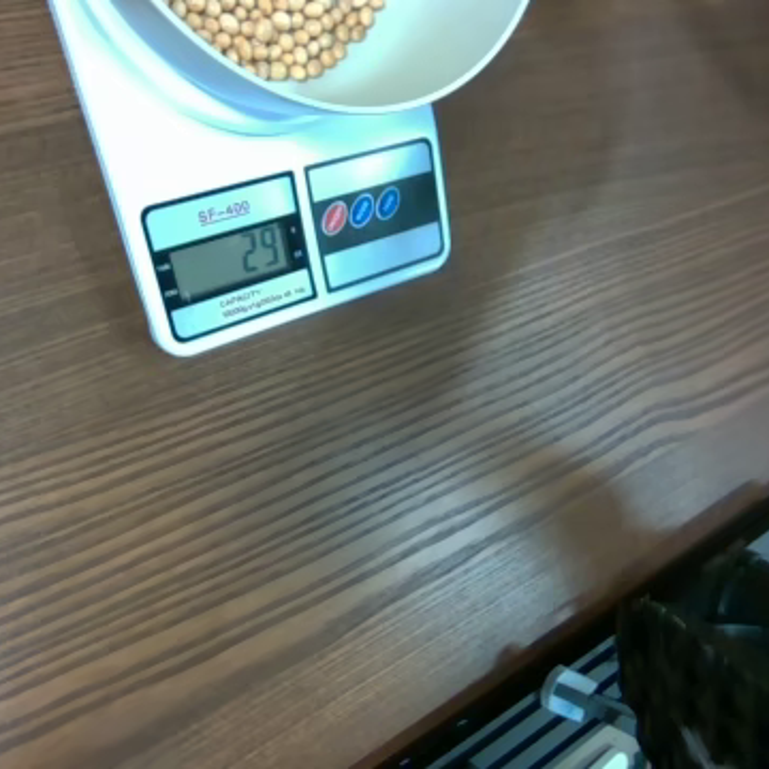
[request] Relative to the grey display, is the camera's pointing error a rightward one?
(A) no
(B) yes
[reply] (B)
[request] In an unaltered print of this photo, which half, right or left, should you tell a friend to check for the grey display?
(A) left
(B) right
[reply] (A)
